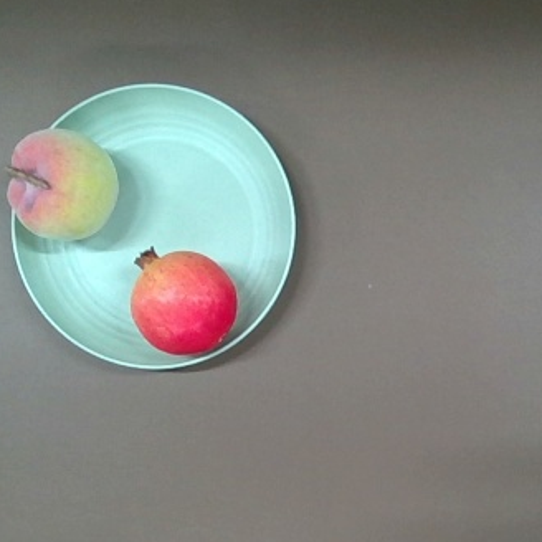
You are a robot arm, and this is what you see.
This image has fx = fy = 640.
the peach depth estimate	0.462 m
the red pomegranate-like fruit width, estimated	0.078 m
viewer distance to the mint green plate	0.533 m
